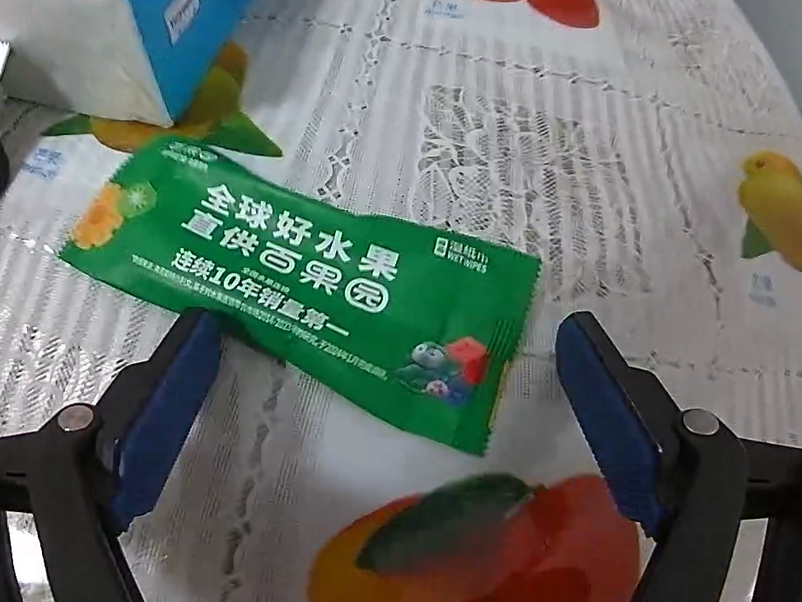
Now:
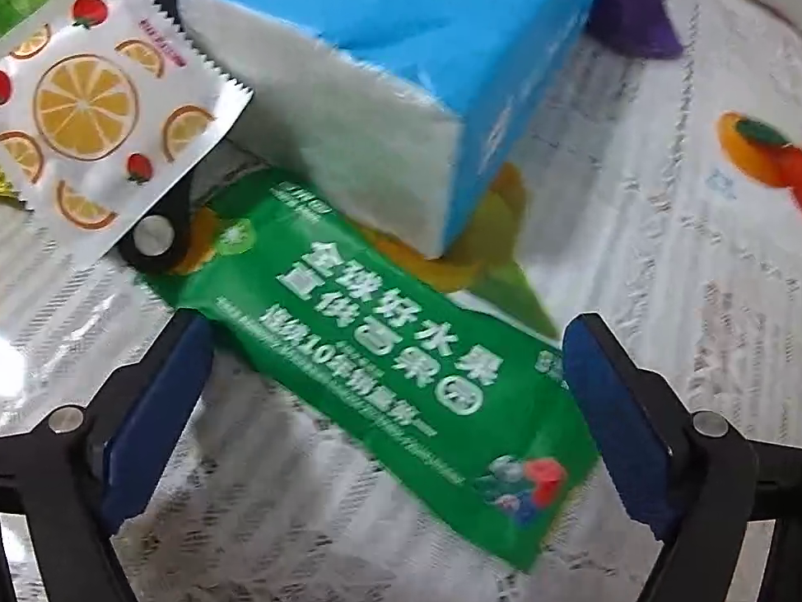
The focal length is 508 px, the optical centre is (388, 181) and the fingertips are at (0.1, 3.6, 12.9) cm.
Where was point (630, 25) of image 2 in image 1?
out of view
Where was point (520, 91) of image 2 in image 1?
out of view
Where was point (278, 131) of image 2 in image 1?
[37, 71]
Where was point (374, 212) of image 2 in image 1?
[112, 106]
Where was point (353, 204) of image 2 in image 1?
[101, 106]
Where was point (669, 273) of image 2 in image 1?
[390, 86]
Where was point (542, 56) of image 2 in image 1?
out of view
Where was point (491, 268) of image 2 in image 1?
[222, 121]
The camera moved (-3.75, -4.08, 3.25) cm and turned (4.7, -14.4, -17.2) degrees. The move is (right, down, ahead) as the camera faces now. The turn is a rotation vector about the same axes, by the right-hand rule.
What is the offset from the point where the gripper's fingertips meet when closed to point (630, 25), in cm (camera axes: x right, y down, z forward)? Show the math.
Same point in image 1: out of view, so can't triangulate
Depth by eye ≈ 21.6 cm
Right of the camera ≈ 11.6 cm
Down from the camera ≈ -7.5 cm
From the fingertips = (right, down, depth) - fingertips = (11.6, -7.5, 21.6) - (0.1, 3.6, 12.9) = (11.5, -11.1, 8.7) cm
If I closed now, would that point be between the fingertips? no
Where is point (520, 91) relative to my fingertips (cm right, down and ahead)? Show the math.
Same point in image 1: out of view, so can't triangulate
Depth by eye ≈ 14.1 cm
Right of the camera ≈ 3.8 cm
Down from the camera ≈ -2.6 cm
From the fingertips = (right, down, depth) - fingertips = (3.8, -2.6, 14.1) - (0.1, 3.6, 12.9) = (3.7, -6.2, 1.2) cm
If I closed now, would that point be between the fingertips? no
